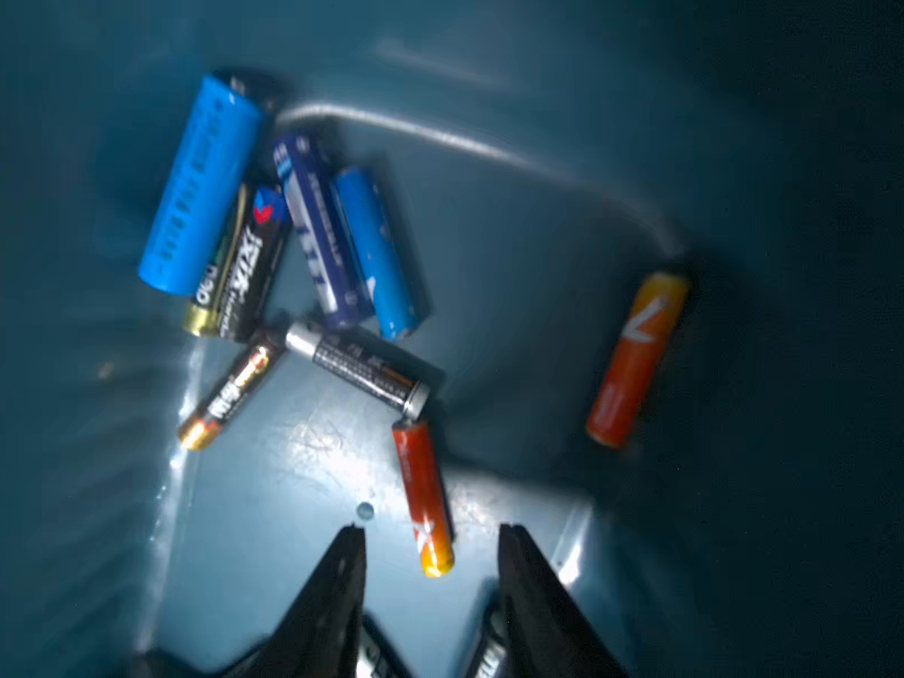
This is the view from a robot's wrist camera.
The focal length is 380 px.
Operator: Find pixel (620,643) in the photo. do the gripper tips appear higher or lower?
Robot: Higher
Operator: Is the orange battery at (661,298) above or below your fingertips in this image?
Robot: Above
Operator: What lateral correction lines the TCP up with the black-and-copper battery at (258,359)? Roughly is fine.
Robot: Left by 5 centimetres
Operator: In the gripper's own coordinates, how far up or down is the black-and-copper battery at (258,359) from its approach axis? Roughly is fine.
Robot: Up by 3 centimetres
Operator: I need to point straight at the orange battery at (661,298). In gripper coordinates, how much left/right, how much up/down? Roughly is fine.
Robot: Right by 6 centimetres; up by 5 centimetres
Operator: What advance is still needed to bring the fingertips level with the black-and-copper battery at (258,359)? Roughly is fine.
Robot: Approx. 3 centimetres
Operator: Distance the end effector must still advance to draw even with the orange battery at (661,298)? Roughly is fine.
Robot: Approx. 3 centimetres
